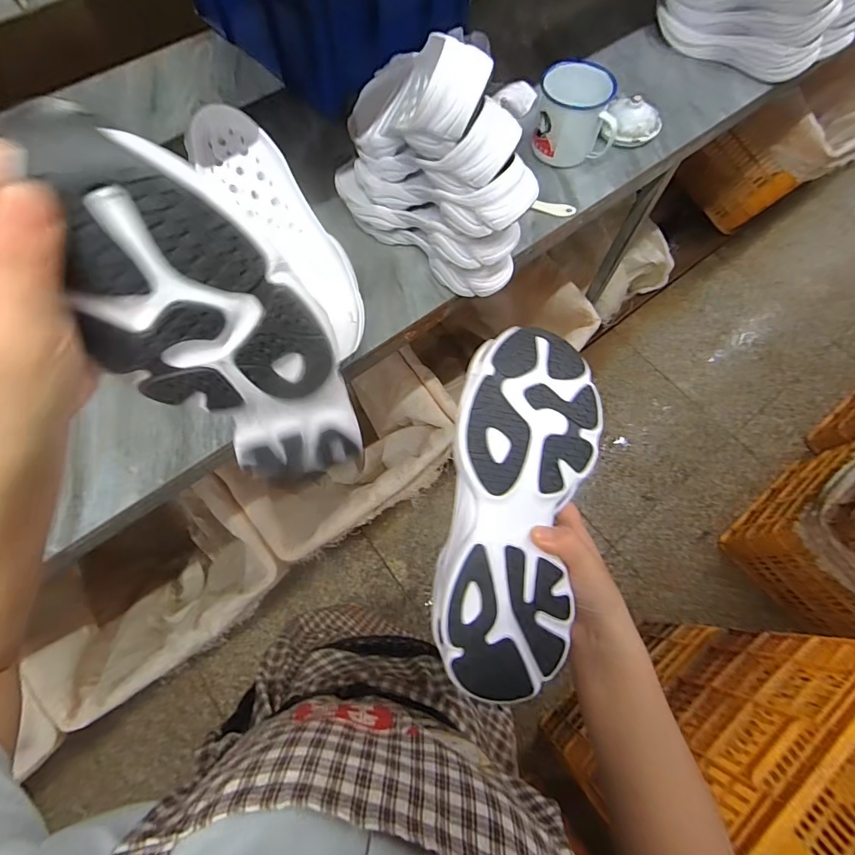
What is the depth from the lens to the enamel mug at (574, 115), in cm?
64.8
